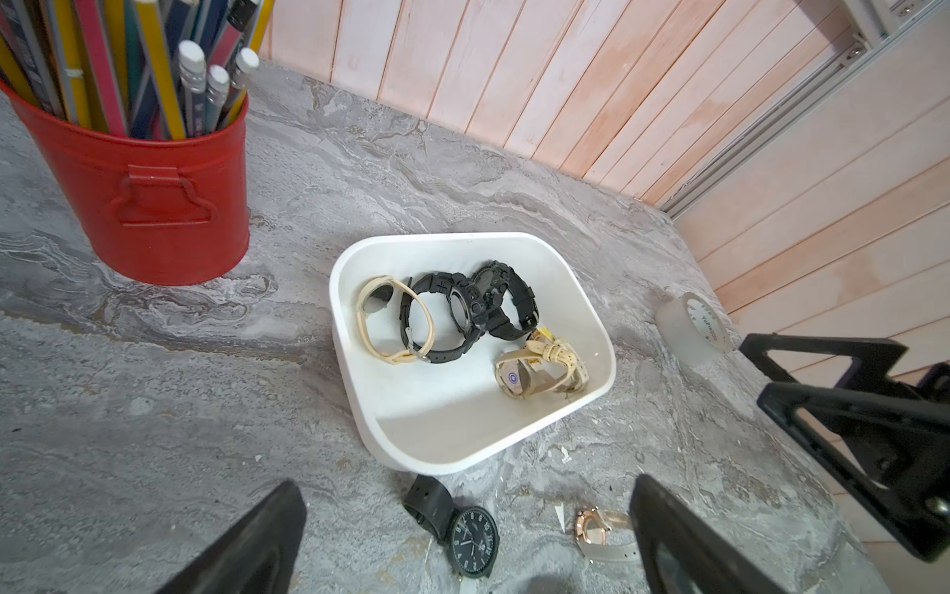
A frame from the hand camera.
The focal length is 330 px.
Question: Tell me the along-axis distance from the gripper's tips to the black-strapped watch at (463,528). [cm]
Answer: 7.8

Question: Find the gripper-frame vertical offset from the pointing axis to the black-strapped watch at (463,528). [cm]
Answer: down 14.7

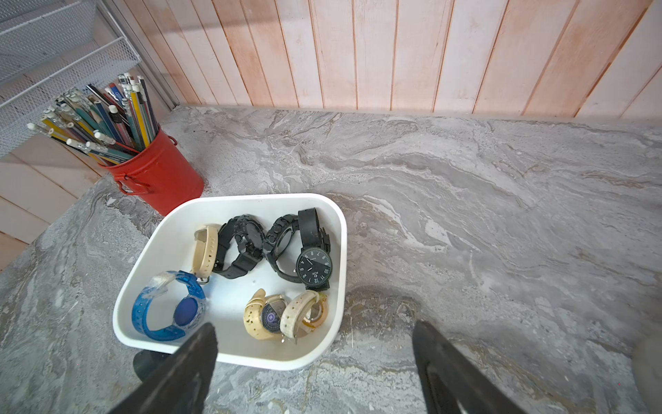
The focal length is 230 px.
Question: Tell me the along-axis distance from the gripper's tips to the blue watch at (189,311). [cm]
Answer: 13.1

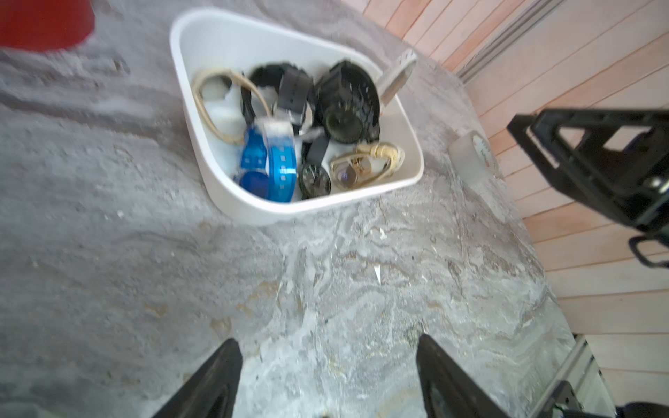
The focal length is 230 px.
Question: Tell me the along-axis distance from the gripper's tips to the black-strapped watch at (347,96). [cm]
Answer: 19.5

